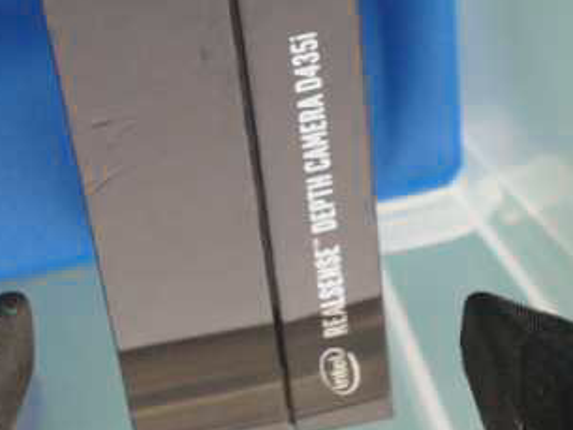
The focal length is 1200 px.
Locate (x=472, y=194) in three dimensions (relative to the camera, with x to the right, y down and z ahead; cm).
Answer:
(4.9, -0.5, 32.1)

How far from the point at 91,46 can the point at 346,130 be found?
4.7cm

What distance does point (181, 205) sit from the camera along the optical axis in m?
0.21

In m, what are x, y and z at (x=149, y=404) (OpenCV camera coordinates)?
(-0.026, 0.036, 0.228)

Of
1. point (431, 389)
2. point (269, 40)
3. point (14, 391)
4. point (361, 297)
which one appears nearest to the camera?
point (14, 391)

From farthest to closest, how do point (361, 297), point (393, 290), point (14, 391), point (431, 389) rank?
point (393, 290)
point (431, 389)
point (361, 297)
point (14, 391)

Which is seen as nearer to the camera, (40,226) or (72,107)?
(72,107)

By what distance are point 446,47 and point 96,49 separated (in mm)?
127

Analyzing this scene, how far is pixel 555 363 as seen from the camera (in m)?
0.13

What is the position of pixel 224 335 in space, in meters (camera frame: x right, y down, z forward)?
(-0.012, 0.023, 0.224)

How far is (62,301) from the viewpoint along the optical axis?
30.6 cm

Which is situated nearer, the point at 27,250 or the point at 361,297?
the point at 361,297

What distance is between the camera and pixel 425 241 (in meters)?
0.32

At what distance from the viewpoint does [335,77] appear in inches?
8.13

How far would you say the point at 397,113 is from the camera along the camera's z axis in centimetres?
30.9

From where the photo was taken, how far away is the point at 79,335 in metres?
0.29

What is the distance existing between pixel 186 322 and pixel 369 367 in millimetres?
39

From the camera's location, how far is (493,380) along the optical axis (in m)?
0.15

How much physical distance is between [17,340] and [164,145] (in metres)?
0.06

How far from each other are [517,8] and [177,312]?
12.2 cm

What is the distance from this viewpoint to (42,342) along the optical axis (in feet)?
0.96

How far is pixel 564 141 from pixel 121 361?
0.12 m

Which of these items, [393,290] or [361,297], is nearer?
[361,297]
